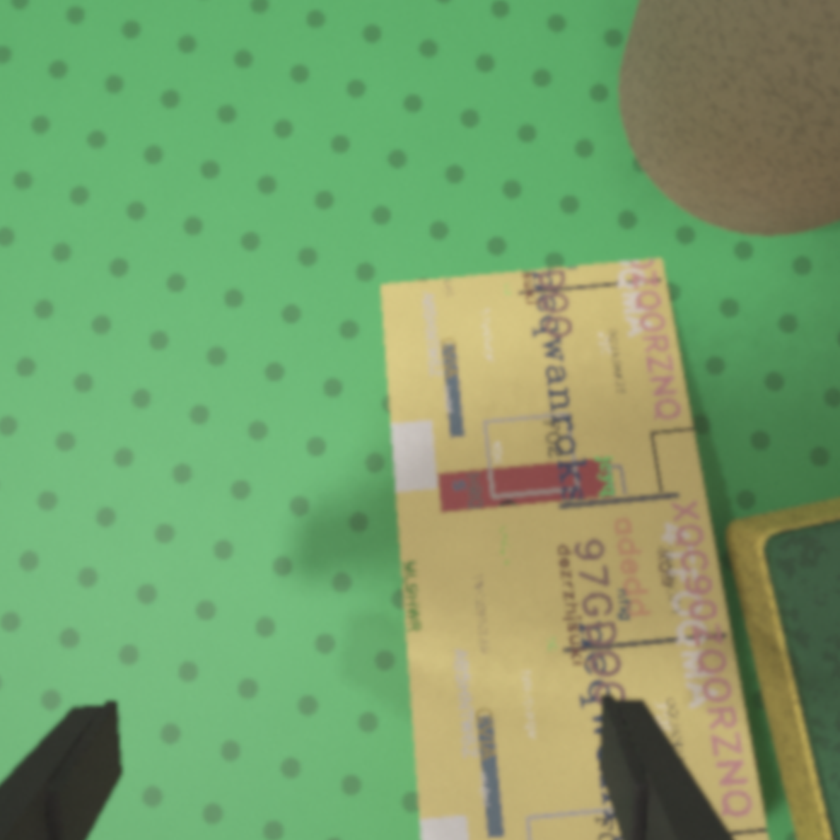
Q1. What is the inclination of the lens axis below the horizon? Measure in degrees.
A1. 88 degrees

